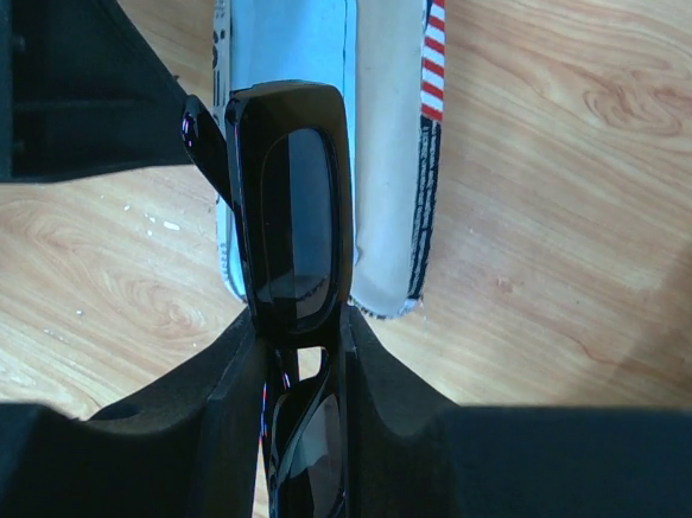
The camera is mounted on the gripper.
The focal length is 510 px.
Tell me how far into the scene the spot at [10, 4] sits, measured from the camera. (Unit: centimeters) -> 12.1cm
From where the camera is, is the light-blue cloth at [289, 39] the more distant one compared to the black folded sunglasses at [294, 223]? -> yes
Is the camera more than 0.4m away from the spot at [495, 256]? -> no
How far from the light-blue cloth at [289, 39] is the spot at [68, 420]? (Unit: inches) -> 8.7in
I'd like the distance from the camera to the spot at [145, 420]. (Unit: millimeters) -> 66mm
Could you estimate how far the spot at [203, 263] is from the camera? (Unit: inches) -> 10.8in
